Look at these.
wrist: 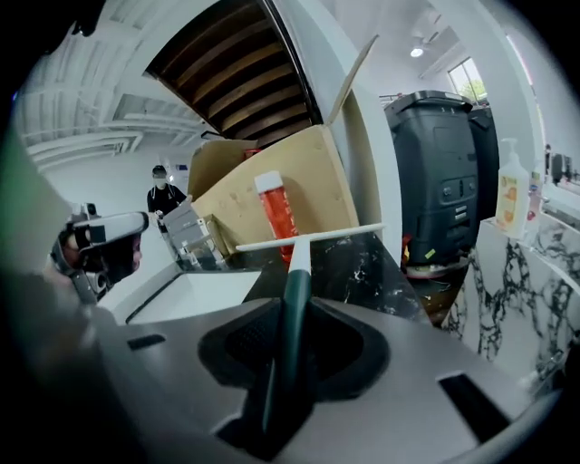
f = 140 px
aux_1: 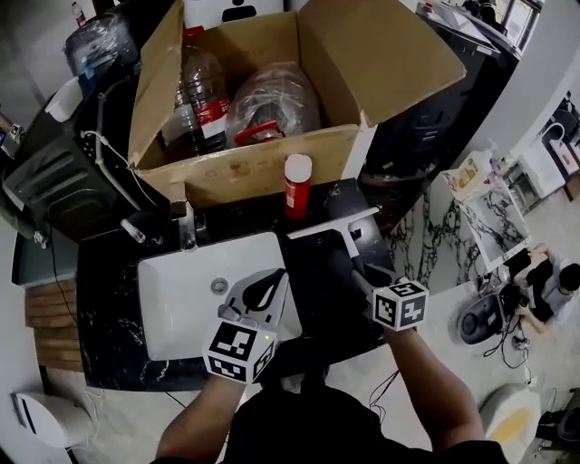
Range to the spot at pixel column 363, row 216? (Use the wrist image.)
758 mm
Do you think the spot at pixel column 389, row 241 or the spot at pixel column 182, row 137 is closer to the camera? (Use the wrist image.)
the spot at pixel column 389, row 241
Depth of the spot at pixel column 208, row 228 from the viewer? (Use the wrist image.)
409 mm
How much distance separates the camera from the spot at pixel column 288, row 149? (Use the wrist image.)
274 mm
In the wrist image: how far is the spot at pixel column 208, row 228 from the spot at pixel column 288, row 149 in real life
349 mm
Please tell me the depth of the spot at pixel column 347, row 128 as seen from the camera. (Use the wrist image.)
600 mm
